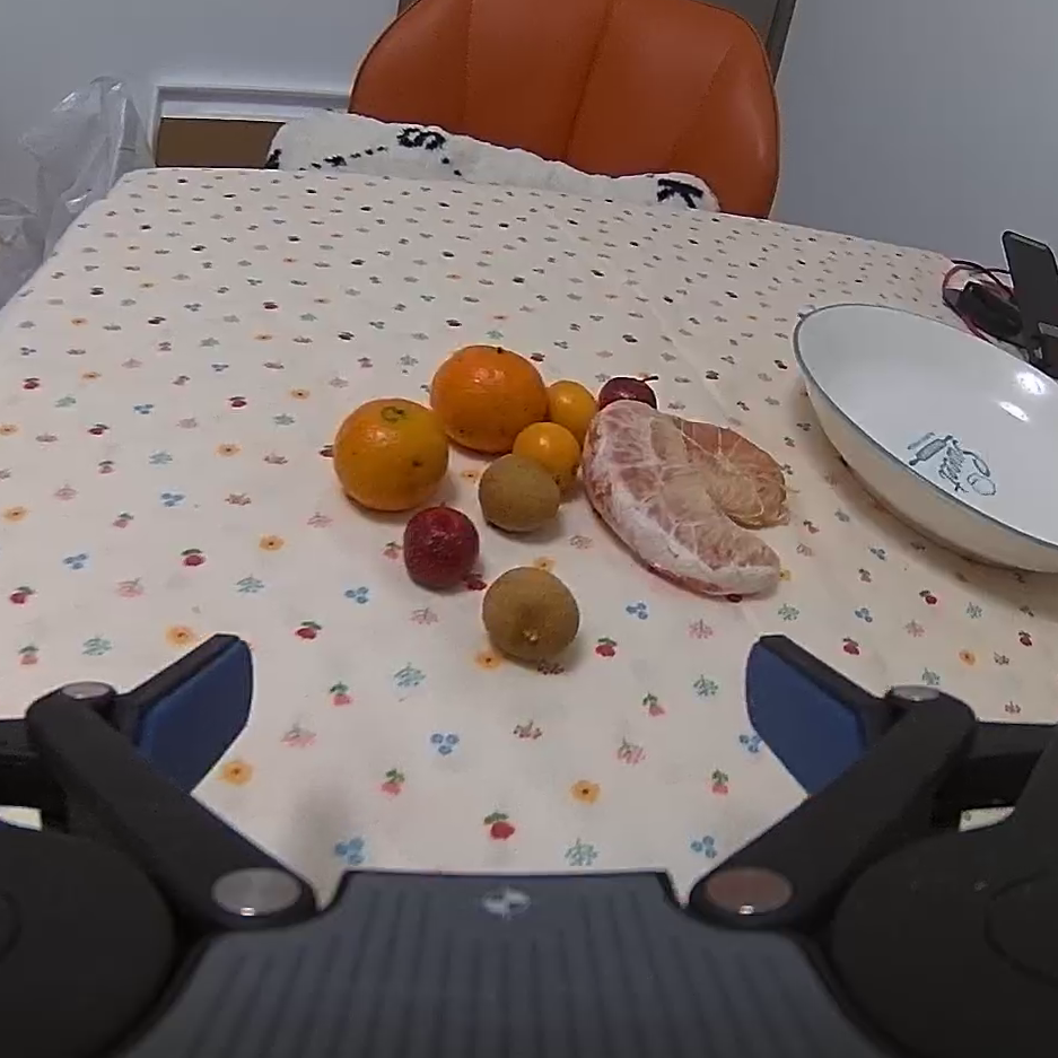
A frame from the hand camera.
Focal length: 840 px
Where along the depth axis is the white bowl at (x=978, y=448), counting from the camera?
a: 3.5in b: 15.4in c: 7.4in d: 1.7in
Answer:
b
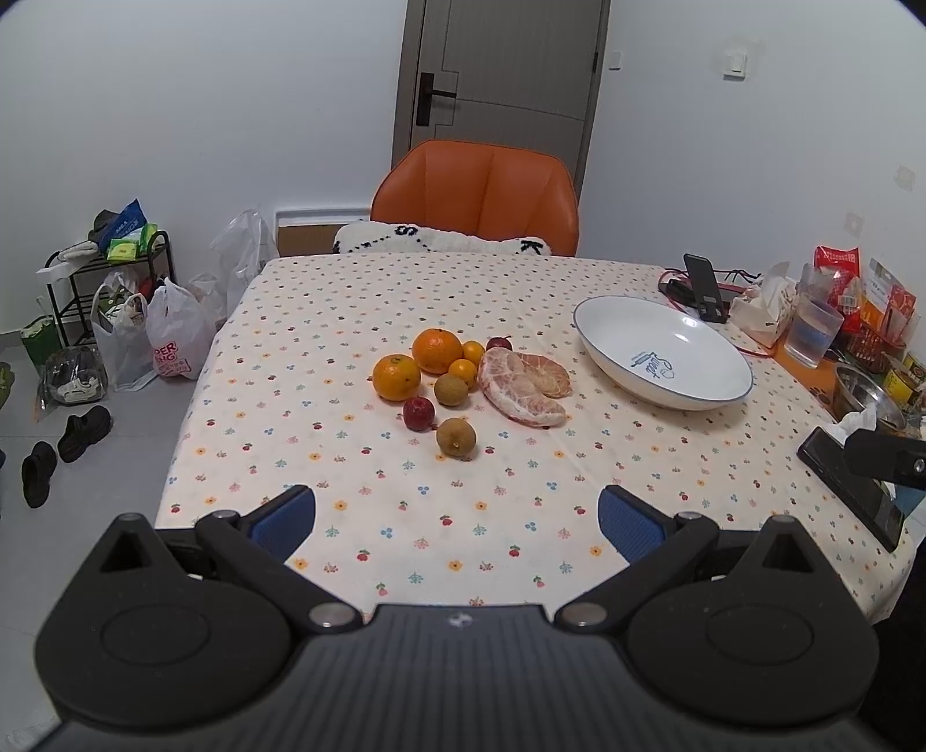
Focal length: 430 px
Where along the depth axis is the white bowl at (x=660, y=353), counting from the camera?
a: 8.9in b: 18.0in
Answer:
b
